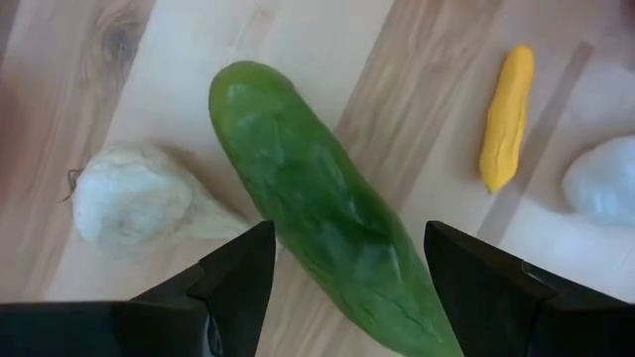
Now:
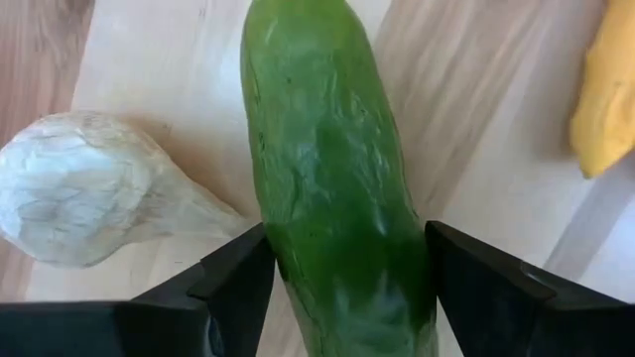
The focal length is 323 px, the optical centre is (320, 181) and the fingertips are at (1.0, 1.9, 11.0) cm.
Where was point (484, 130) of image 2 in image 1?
[425, 161]
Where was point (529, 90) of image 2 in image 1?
[453, 135]
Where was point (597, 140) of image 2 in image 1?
[494, 171]
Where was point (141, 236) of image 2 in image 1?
[176, 239]
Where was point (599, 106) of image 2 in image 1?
[494, 150]
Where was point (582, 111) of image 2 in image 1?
[485, 153]
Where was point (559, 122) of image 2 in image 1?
[472, 157]
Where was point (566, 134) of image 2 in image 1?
[477, 166]
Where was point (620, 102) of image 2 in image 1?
[506, 148]
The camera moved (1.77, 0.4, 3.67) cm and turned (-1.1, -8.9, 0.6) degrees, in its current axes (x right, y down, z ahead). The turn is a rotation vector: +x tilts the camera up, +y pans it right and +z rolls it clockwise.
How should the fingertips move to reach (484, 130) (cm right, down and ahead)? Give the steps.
Match in image 1: (425, 161)
Lens distortion: small
Corrected for the turn = (425, 161) rotated by (1.1, 8.9, -0.6) degrees = (484, 152)
Shift in y = 152 - 130 = 22 px
Pixels from centre = 152 - 181 = -29 px
Depth = (focal length × move down - pixels from centre × move ahead) / shift = (323 × 0.4 - (-29) × 3.67) / 22 = (129.2 - (-106.43)) / 22 = 235.63 / 22 = 10.7 cm
Right of the camera = (x - centre x) × depth / focal length = (484 - 320) × 10.7 / 323 = 5.4 cm
Down from the camera = (y - centre y) × depth / focal length = (130 - 181) × 10.7 / 323 = -1.7 cm
Offset = (right, down, depth) - fingertips = (5.4, -1.7, 10.7) - (1.0, 1.9, 11.0) = (4.4, -3.6, -0.3) cm
Between the fingers? no
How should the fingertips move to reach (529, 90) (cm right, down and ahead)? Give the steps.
Match in image 1: (453, 135)
Lens distortion: small
Corrected for the turn = (453, 135) rotated by (1.1, 8.9, -0.6) degrees = (516, 123)
Shift in y = 123 - 90 = 33 px
Pixels from centre = 123 - 181 = -58 px
Depth = (focal length × move down - pixels from centre × move ahead) / shift = (323 × 0.4 - (-58) × 3.67) / 33 = (129.2 - (-212.86)) / 33 = 342.06 / 33 = 10.4 cm
Right of the camera = (x - centre x) × depth / focal length = (529 - 320) × 10.4 / 323 = 6.7 cm
Down from the camera = (y - centre y) × depth / focal length = (90 - 181) × 10.4 / 323 = -2.9 cm
Offset = (right, down, depth) - fingertips = (6.7, -2.9, 10.4) - (1.0, 1.9, 11.0) = (5.7, -4.8, -0.6) cm
Between the fingers? no
